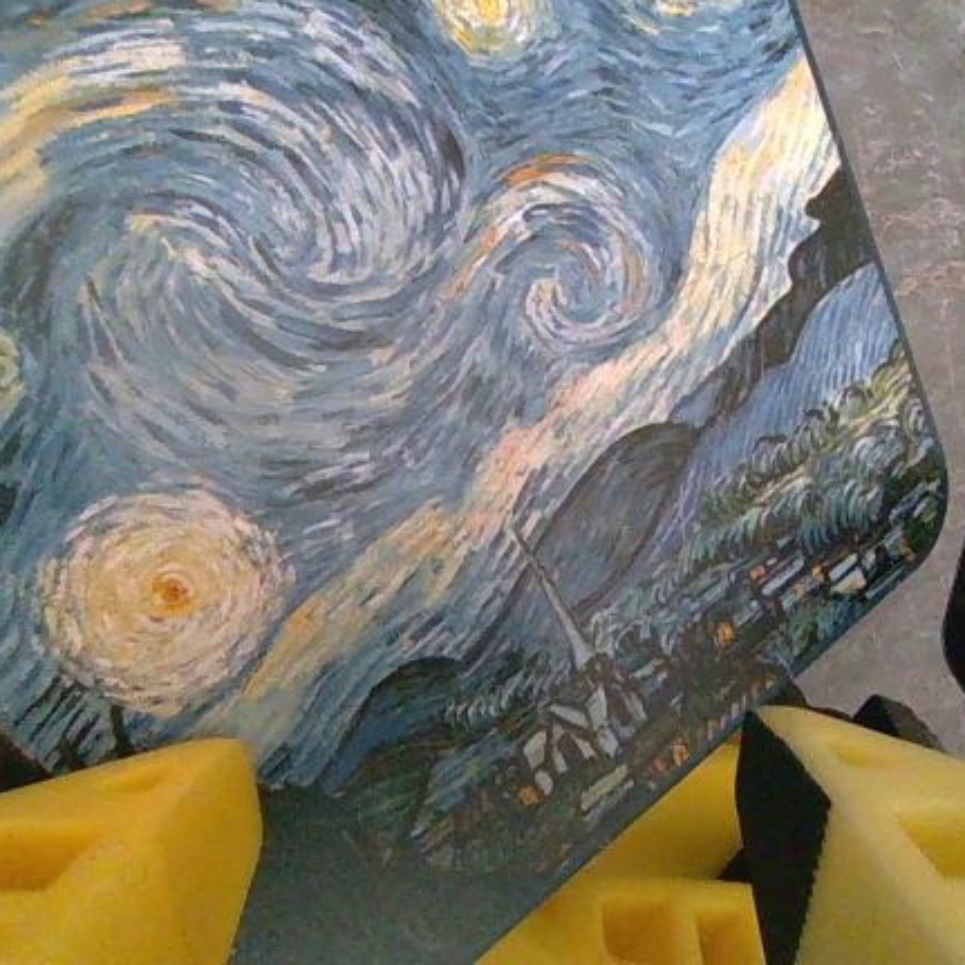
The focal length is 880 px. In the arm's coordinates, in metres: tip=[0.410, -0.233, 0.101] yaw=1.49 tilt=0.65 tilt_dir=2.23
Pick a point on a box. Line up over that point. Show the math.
Box: at (357, 339)
Where the gripper would land: (438, 717)
Offset right in the image ≈ -0.010 m
Offset up in the image ≈ 0.045 m
Image right, in the arm's axes = (cos(yaw), sin(yaw)) = (cos(1.49), sin(1.49)) = (0.081, 0.997)
Image up, in the arm's axes = (-sin(yaw), cos(yaw)) = (-0.997, 0.081)
Move = offset right × image right + offset up × image up = -0.010 × (0.081, 0.997) + 0.045 × (-0.997, 0.081) = (-0.046, -0.006) m
New position = tip + move = (0.410, -0.233) + (-0.046, -0.006) = (0.364, -0.239) m
Length of the move = √((-0.046)² + (-0.006)²) = 0.046 m
Lined up before the move (within 0.02 m)? 0.046 ≥ 0.02, so no
